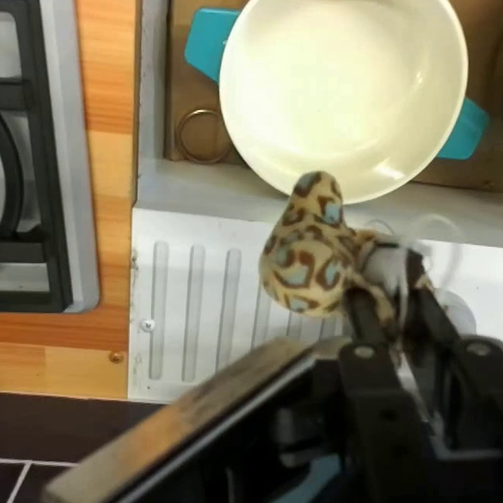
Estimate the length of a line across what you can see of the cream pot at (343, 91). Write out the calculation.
Physical span: about 12.4 cm
Edge pixels: (219, 97), (464, 97)
Apparent span = 464 - 219 = 245 px
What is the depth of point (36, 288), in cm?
26.8
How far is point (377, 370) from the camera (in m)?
0.115
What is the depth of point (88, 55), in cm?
24.0
